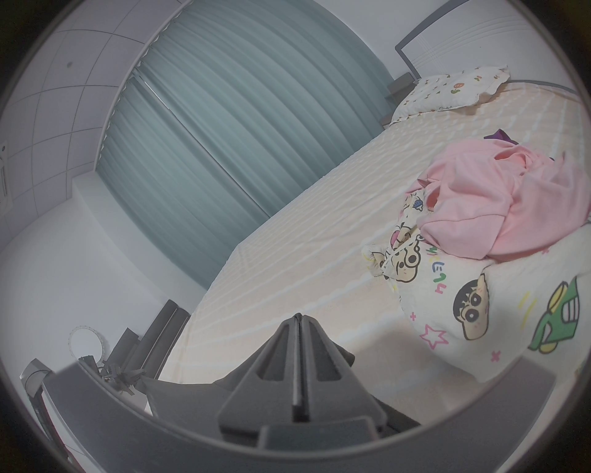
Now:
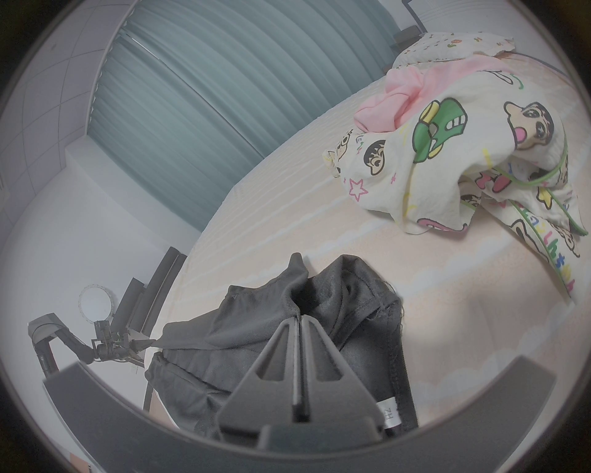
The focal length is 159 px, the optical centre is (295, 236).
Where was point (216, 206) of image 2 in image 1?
[218, 261]
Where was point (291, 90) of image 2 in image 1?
[295, 149]
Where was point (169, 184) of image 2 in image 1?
[172, 235]
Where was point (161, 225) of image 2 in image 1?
[160, 275]
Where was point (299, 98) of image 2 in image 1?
[302, 157]
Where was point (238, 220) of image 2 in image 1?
[247, 302]
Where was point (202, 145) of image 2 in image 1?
[207, 200]
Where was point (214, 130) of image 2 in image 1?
[219, 186]
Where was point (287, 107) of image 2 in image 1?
[291, 165]
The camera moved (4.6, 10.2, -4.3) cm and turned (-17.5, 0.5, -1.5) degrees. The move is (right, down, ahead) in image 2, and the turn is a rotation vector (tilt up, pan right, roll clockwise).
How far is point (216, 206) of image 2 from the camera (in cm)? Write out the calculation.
Match in image 1: (218, 261)
Lens distortion: too large to triangulate
Depth by eye ≈ 201.7 cm
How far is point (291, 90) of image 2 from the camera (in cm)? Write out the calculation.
Match in image 1: (295, 149)
Lens distortion: too large to triangulate
Depth by eye ≈ 101.3 cm
